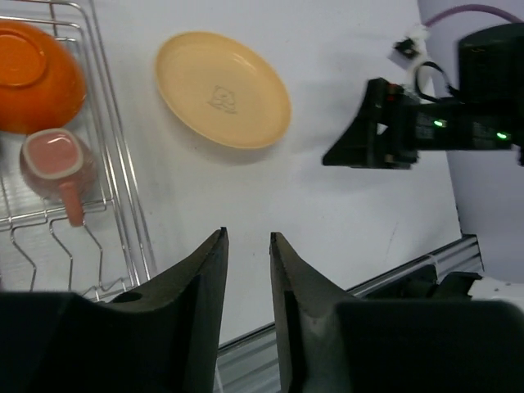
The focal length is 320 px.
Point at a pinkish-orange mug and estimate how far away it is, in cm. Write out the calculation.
Pixel: (57, 161)
Edge pixels: (26, 138), (87, 192)
Size in the image = √((87 − 26)² + (192 − 138)²) = 81 px
Physical size ≈ 7.2 cm
Depth = focal length × physical size / size in the image = 320 × 7.2 / 81 = 28.4 cm
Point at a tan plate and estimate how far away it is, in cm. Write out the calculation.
Pixel: (217, 85)
Edge pixels: (158, 54), (288, 125)
Size in the image = √((288 − 158)² + (125 − 54)²) = 148 px
Physical size ≈ 21.8 cm
Depth = focal length × physical size / size in the image = 320 × 21.8 / 148 = 47.1 cm
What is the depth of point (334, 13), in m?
0.618
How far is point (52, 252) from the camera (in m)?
0.368
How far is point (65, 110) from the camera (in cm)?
34.3
